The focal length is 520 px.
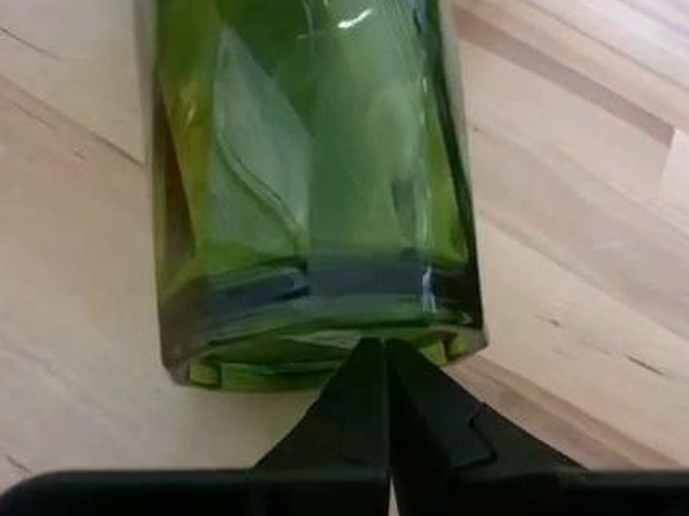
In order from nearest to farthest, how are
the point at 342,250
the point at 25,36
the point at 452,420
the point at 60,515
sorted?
1. the point at 60,515
2. the point at 452,420
3. the point at 342,250
4. the point at 25,36

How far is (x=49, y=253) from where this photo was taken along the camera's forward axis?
0.13 metres

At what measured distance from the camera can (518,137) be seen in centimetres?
18.8

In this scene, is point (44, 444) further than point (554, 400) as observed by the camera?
No

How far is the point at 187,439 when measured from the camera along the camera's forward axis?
0.392ft

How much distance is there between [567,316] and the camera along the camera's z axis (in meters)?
0.16

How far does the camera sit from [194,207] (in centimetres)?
10.5

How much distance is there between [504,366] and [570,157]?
88mm

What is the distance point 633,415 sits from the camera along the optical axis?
145 mm

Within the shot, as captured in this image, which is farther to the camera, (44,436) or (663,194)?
(663,194)

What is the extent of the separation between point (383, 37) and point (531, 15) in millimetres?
142

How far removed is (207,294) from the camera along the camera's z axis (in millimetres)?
100

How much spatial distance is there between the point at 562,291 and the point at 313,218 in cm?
9.4

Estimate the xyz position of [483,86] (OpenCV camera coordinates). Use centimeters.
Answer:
(5.2, -6.4, 19.7)

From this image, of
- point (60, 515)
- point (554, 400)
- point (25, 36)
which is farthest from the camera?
point (25, 36)

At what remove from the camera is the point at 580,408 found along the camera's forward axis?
142mm

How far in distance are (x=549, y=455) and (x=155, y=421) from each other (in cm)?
9.0

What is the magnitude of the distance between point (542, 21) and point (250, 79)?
0.548 feet

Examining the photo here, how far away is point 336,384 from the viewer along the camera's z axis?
83 millimetres

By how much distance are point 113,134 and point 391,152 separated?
0.09 m

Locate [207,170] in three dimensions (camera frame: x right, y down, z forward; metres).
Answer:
(-0.028, -0.018, 0.106)

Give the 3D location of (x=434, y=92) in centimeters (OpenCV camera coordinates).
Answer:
(2.0, -3.7, 11.9)

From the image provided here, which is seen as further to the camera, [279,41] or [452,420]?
[279,41]
